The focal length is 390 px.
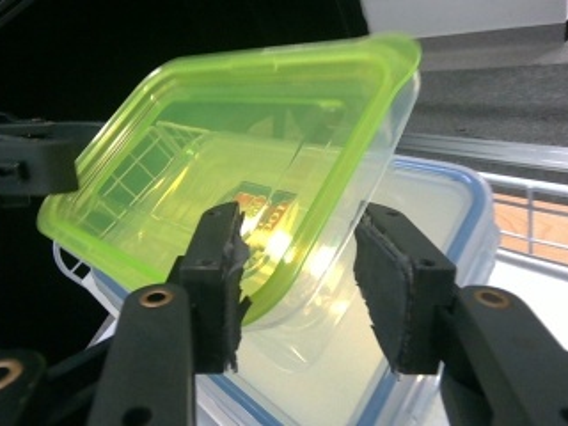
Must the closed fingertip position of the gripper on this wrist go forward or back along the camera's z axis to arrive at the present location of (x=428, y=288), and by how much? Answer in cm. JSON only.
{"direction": "back", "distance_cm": 3.8}

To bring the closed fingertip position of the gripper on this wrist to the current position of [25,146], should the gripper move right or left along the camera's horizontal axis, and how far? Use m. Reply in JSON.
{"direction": "left", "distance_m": 0.115}

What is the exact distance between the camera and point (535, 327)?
62 mm

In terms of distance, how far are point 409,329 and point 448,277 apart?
0.041 feet

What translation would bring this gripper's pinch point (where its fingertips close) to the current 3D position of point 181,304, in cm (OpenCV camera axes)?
(-2.1, 0.9, -4.7)

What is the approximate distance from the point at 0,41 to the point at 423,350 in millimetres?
1178

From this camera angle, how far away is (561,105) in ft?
4.517

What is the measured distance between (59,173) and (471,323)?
6.66 inches

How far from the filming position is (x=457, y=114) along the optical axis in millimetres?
1609

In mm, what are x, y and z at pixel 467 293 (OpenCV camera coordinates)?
(33, 15, 71)

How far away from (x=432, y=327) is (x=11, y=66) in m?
1.179

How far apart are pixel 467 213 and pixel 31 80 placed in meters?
1.153

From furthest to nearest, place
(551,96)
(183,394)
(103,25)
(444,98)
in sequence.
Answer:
1. (444,98)
2. (551,96)
3. (103,25)
4. (183,394)

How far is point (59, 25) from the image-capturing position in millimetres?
994

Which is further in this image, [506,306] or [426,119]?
[426,119]

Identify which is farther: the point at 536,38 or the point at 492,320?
the point at 536,38

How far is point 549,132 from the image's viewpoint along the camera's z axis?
134.0cm

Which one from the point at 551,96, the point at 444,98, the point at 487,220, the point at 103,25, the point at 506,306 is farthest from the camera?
the point at 444,98

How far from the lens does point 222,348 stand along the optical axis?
0.248 ft

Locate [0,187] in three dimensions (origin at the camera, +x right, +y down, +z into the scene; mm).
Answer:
(-126, -11, 165)

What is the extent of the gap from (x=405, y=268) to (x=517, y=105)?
1.689 m

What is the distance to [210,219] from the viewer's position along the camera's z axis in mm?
97

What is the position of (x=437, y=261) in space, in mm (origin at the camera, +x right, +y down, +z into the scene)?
(30, 10, 76)

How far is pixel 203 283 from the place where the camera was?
7.2 cm

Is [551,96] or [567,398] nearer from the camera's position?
[567,398]

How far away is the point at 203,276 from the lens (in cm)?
7.2

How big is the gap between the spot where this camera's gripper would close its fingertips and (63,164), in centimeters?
11.9
